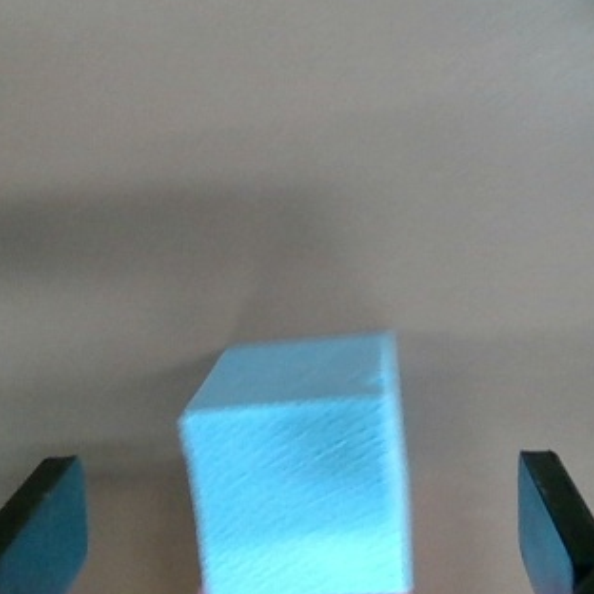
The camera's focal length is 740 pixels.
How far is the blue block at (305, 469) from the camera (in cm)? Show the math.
True size: about 6.1 cm
Opposite edges: (190, 479), (405, 462)
Size in the image = sqrt((405 - 190)^2 + (479 - 462)^2) = 216 px
Distance = focal length * true size / size in the image = 740 * 6.1 / 216 = 20.9 cm
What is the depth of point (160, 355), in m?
0.266
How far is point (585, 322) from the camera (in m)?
0.259
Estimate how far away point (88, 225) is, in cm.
26.2
